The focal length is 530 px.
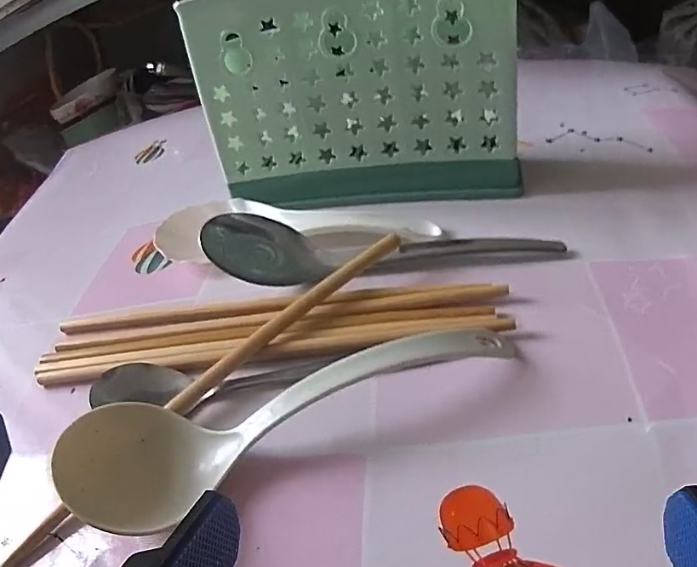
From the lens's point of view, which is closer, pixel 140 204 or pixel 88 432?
pixel 88 432

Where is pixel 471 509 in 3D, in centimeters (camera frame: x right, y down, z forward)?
(3.5, 6.8, 14.4)

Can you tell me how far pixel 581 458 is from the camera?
0.148 metres

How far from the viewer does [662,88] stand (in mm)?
392

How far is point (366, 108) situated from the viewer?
27.5 centimetres

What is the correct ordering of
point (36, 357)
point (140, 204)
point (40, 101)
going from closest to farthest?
point (36, 357)
point (140, 204)
point (40, 101)

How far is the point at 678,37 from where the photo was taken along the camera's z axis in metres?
0.516

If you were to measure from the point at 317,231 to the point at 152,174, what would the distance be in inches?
9.46

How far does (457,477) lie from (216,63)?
0.245m

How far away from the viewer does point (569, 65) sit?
0.471m

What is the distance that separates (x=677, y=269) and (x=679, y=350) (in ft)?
0.184

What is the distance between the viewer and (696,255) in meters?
0.215

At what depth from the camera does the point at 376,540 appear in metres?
0.143

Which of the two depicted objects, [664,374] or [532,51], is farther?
[532,51]

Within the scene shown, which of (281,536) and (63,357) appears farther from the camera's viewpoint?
(63,357)

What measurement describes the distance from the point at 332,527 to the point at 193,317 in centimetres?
13.6

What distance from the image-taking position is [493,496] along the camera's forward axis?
0.146 m

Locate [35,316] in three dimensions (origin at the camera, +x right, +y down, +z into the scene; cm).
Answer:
(-20.8, 1.3, 29.9)

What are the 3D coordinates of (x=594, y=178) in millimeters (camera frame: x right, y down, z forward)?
(145, -68, 288)

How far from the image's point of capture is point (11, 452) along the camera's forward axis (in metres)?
0.207

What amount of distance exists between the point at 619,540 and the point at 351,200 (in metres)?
0.234

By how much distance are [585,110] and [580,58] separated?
0.703 feet

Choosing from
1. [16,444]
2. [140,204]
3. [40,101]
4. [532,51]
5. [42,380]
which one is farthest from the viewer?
[40,101]
